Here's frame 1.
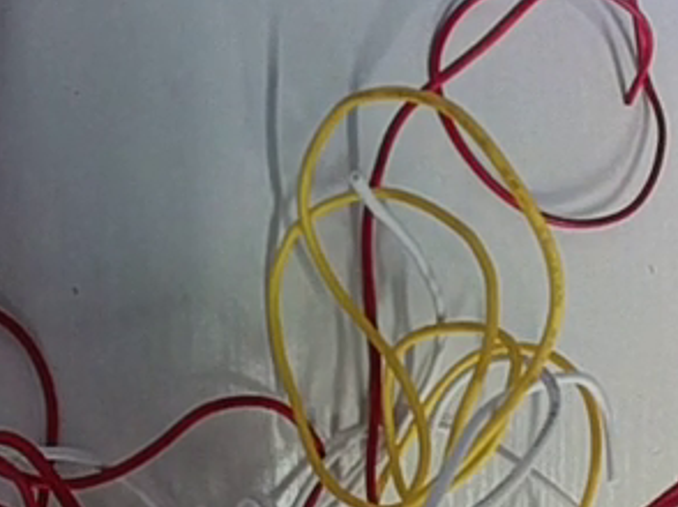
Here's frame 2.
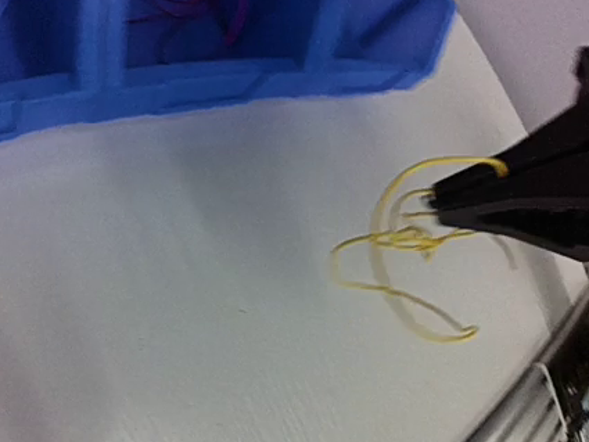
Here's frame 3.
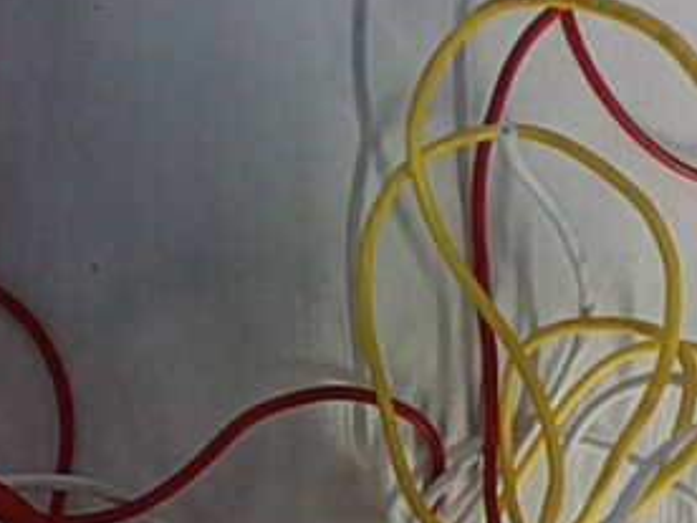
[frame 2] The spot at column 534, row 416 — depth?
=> roughly 40.2 centimeters
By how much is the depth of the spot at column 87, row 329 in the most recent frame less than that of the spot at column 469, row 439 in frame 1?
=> 3.9 centimeters
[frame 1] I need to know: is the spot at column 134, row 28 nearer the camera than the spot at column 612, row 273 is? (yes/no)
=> yes
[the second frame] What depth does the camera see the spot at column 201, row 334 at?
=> roughly 26.5 centimeters
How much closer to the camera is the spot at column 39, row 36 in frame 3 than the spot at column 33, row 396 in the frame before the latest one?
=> 9.6 centimeters
